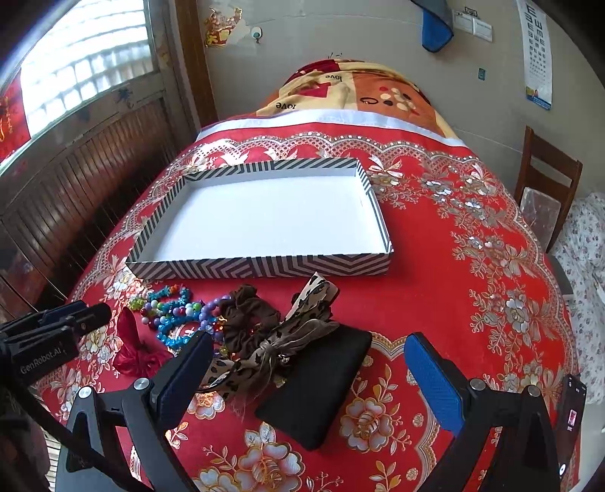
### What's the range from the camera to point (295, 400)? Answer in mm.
153

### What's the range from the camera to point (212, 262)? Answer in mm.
236

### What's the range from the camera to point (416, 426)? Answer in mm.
151

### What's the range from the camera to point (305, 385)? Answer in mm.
159

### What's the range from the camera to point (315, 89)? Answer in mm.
544

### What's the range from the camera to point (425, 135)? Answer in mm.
428

